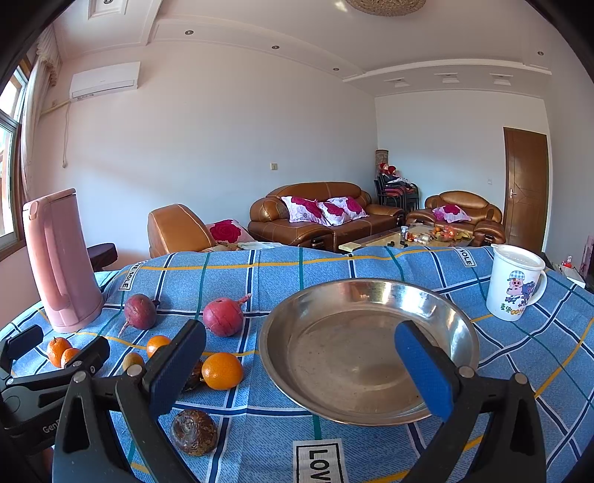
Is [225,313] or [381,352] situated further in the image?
[225,313]

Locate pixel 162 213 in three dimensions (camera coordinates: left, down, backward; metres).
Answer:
(0.862, -0.269, -1.231)

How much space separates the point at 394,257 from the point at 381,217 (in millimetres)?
2918

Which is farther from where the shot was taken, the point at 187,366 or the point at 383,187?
the point at 383,187

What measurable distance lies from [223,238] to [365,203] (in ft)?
8.063

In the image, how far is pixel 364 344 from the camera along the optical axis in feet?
0.804

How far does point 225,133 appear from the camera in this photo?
7.458ft

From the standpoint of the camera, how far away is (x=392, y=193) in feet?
11.830

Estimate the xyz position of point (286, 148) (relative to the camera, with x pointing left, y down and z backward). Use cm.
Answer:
(18.4, -145.0, -283.2)

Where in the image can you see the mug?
[513, 286]

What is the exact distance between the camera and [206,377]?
0.176 metres

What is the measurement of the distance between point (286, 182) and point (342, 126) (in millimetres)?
1610

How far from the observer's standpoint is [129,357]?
0.598 ft

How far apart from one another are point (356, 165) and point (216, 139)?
2508 millimetres

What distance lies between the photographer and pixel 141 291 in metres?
0.312

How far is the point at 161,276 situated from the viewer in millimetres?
336

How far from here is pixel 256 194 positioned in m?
2.720

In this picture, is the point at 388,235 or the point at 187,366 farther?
the point at 388,235

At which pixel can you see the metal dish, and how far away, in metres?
(356, 349), 0.239 metres
